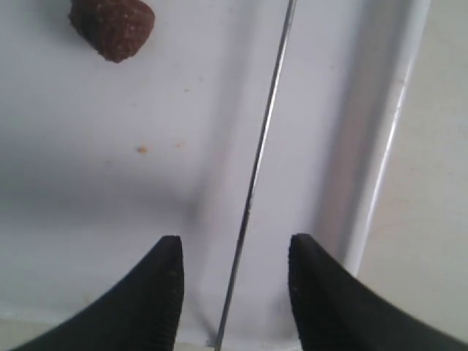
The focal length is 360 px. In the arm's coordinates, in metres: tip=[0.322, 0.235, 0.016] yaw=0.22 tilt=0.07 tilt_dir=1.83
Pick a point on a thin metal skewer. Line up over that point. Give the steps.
Thin metal skewer: at (235, 270)
Spot straight below the gripper: (235, 225)
Error right in the picture ~ 0.001 m
Error up in the picture ~ -0.020 m
Picture right, in the arm's axes = (cos(yaw), sin(yaw)) = (cos(0.22), sin(0.22)) = (0.976, 0.218)
Picture up, in the arm's axes = (-sin(yaw), cos(yaw)) = (-0.218, 0.976)
Move = error right * picture right + error up * picture up = 0.001 * (0.976, 0.218) + (-0.020) * (-0.218, 0.976) = (0.005, -0.019) m
Goal = tip + move = (0.322, 0.235) + (0.005, -0.019) = (0.327, 0.216) m
Length of the move = sqrt(0.005**2 + (-0.019)**2) = 0.01965 m
Lined up before moving (within 0.02 m)? 0.01965 < 0.02, so yes
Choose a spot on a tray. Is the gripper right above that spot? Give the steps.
Tray: at (88, 201)
Spot straight below the gripper: (235, 225)
Error right in the picture ~ -0.057 m
Error up in the picture ~ 0.010 m
Picture right, in the arm's axes = (cos(yaw), sin(yaw)) = (cos(0.22), sin(0.22)) = (0.976, 0.218)
Picture up, in the arm's axes = (-sin(yaw), cos(yaw)) = (-0.218, 0.976)
Move = error right * picture right + error up * picture up = -0.057 * (0.976, 0.218) + 0.010 * (-0.218, 0.976) = (-0.058, -0.003) m
Goal = tip + move = (0.322, 0.235) + (-0.058, -0.003) = (0.264, 0.232) m
Length of the move = sqrt((-0.058)**2 + (-0.003)**2) = 0.058 m
Lined up (within 0.02 m)? 0.058 >= 0.02, so no
